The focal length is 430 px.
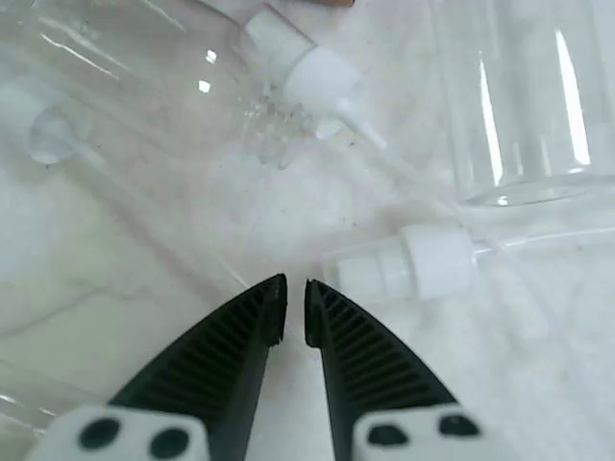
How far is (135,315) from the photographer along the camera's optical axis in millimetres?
164

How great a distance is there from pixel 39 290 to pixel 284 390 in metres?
0.099

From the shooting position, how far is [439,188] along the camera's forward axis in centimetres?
16.2

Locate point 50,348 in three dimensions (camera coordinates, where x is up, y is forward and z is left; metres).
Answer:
(-0.044, 0.162, 0.099)

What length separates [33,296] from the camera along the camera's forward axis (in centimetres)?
16.2

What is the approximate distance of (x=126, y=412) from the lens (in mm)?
75

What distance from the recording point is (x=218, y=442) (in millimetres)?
77

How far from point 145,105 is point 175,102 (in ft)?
0.038

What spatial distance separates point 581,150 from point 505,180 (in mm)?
30

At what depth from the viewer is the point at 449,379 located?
0.163 meters

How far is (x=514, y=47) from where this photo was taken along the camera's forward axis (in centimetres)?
16.6

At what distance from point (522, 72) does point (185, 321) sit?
158mm

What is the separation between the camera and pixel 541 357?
6.49 inches

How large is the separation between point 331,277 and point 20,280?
0.116 meters

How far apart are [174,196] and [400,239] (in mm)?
88

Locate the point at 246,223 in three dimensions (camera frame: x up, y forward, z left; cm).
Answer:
(0.3, 17.0, 2.8)

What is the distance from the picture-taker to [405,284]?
0.517 ft

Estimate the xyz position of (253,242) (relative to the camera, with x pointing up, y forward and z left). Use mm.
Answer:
(-5, 169, 25)
